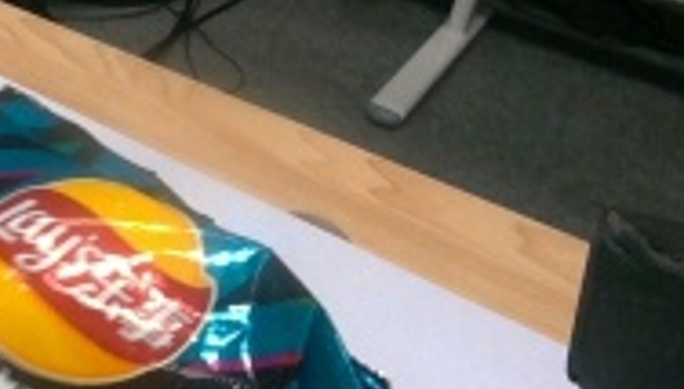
direct distance the chip bag @ [118, 379]–point [311, 38]	1.52m
the chip bag @ [118, 379] z-depth	0.17m
straight-line distance point [547, 49] to point [525, 132]	0.31m
point [20, 241]–point [474, 52] distance	1.60m
camera depth of point [20, 241]	0.18m
d(point [558, 143], point [220, 256])	1.41m
depth to point [220, 256]	0.18m
